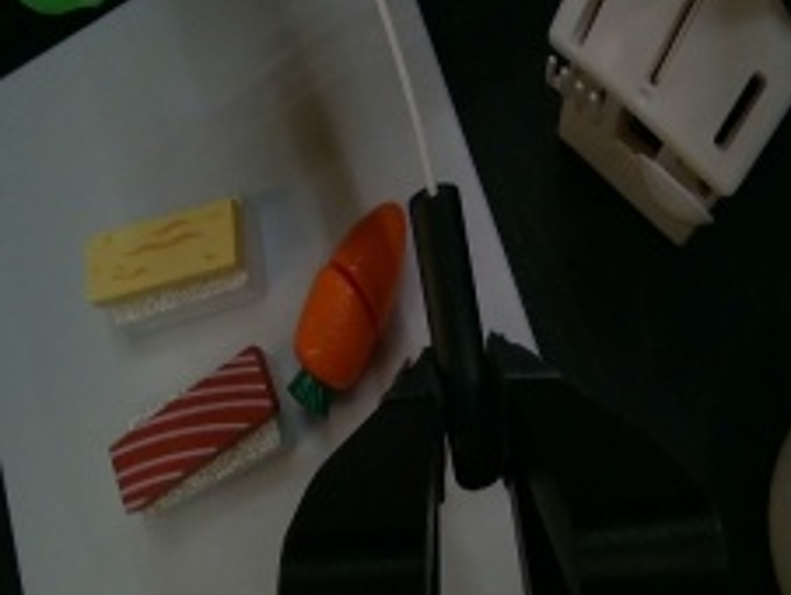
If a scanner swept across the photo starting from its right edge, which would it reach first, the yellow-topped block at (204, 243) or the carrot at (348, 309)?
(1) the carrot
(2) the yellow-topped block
1
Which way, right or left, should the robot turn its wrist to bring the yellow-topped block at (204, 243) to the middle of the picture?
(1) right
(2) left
2
